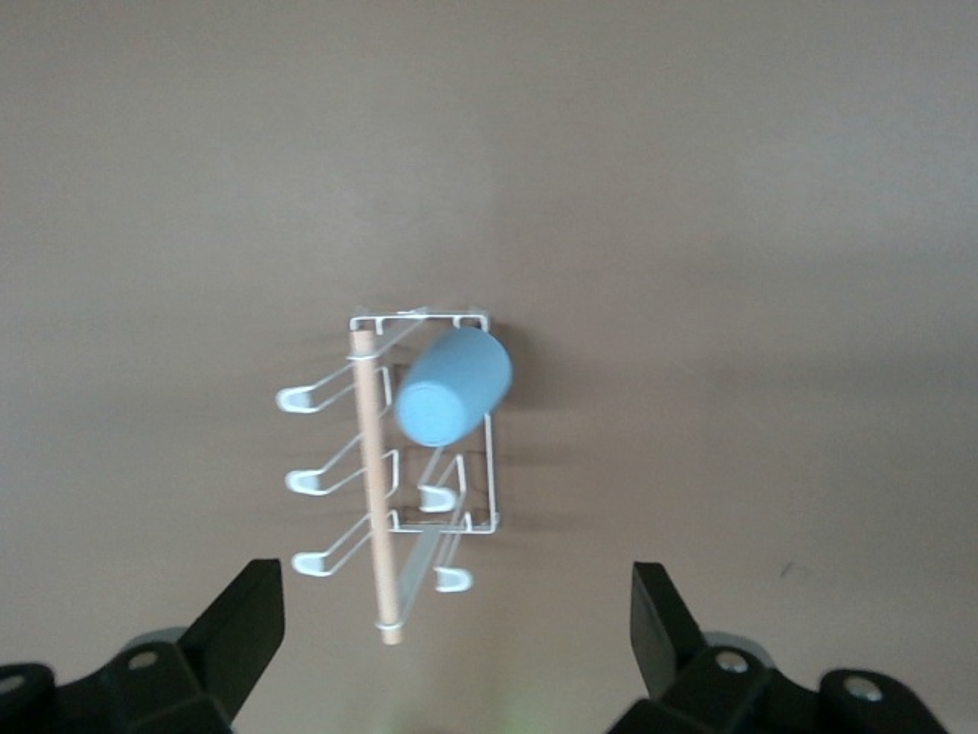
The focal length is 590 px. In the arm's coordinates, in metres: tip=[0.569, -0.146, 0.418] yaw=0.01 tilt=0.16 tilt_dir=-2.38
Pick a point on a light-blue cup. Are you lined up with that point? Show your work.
Light-blue cup: at (456, 383)
Spot straight below the gripper: (534, 351)
Offset right in the picture ≈ -0.050 m
Offset up in the picture ≈ 0.000 m
Picture right, in the arm's axes = (cos(yaw), sin(yaw)) = (cos(0.01), sin(0.01)) = (1.000, 0.010)
Picture up, in the arm's axes = (-sin(yaw), cos(yaw)) = (-0.010, 1.000)
Move = offset right × picture right + offset up × picture up = -0.050 × (1.000, 0.010) + 0.000 × (-0.010, 1.000) = (-0.050, -0.001) m
New position = tip + move = (0.569, -0.146) + (-0.050, -0.001) = (0.519, -0.147) m
Distance to move = √((-0.050)² + (-0.001)²) = 0.050 m
Lined up (within 0.02 m)? 0.050 ≥ 0.02, so no
